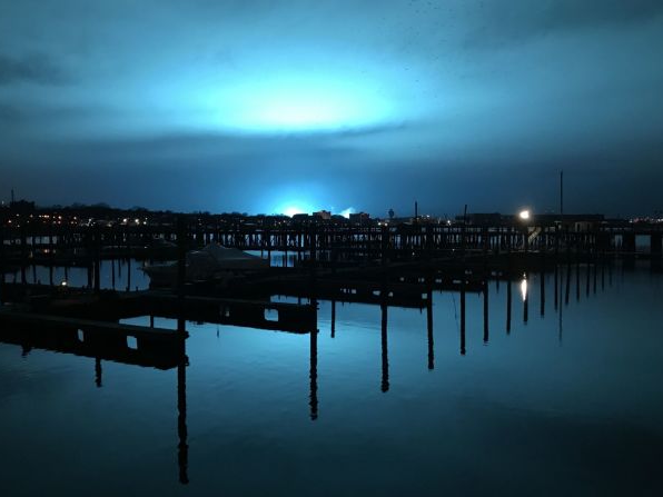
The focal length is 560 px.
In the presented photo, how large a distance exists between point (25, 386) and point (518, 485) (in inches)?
457

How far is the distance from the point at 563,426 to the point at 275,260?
169ft

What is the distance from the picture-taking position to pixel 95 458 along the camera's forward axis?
9.68 metres

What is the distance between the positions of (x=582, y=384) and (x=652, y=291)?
2397 centimetres

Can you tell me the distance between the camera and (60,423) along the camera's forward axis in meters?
11.3

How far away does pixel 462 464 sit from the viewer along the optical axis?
389 inches

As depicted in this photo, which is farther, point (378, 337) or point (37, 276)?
point (37, 276)

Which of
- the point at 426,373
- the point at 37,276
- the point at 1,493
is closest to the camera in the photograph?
the point at 1,493

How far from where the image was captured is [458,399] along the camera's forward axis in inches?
523

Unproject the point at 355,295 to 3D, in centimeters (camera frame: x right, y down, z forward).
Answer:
(84, 166, 1995)

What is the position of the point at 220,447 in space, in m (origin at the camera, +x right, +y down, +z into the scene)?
(-2.04, 3.66, 10.30)

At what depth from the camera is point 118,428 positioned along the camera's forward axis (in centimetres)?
1100

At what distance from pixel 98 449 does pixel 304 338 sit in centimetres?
1021

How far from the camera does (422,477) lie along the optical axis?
942 centimetres

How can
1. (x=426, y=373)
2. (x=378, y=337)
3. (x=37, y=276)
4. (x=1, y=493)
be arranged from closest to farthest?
(x=1, y=493)
(x=426, y=373)
(x=378, y=337)
(x=37, y=276)

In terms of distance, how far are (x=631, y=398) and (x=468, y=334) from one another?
8.10m

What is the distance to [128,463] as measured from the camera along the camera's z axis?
31.5ft

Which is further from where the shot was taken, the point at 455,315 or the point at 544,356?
the point at 455,315

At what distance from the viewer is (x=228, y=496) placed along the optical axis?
873 cm

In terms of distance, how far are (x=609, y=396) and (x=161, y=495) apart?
10577 mm

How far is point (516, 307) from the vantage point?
28647 millimetres

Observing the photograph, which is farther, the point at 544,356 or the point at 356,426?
the point at 544,356

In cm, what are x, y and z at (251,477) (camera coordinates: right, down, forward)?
(-131, 378, 924)
